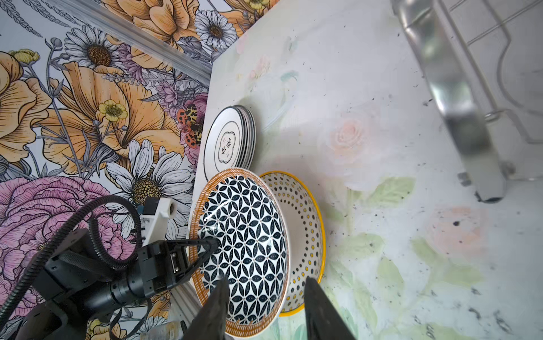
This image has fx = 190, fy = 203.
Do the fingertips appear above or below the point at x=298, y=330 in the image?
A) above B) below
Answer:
A) above
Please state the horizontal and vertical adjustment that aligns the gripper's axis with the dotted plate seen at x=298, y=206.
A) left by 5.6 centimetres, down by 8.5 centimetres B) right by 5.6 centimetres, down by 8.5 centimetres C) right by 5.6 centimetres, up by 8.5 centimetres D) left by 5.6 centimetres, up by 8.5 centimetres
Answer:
B) right by 5.6 centimetres, down by 8.5 centimetres
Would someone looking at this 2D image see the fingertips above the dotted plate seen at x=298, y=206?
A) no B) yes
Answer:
A) no
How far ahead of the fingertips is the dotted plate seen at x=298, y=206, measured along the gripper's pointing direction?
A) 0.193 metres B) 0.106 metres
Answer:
A) 0.193 metres
